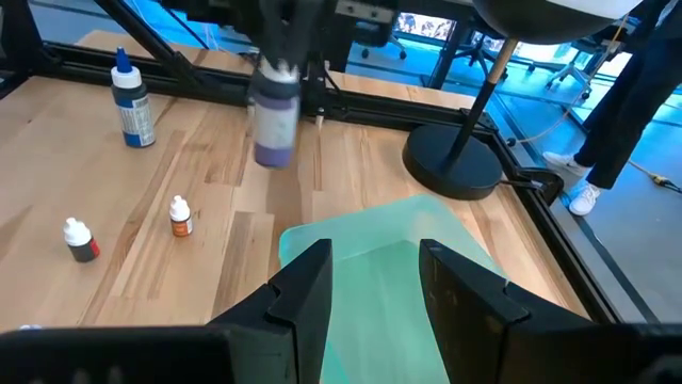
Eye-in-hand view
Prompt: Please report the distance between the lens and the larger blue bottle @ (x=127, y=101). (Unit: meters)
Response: 0.387 m.

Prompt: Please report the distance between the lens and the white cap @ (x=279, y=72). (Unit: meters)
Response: 0.221 m.

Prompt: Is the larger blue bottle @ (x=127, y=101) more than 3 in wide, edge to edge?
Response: No.

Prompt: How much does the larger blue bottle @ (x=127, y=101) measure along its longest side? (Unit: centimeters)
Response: 11.5 cm.

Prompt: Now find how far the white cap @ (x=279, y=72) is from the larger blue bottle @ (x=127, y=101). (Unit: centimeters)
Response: 26.5 cm.

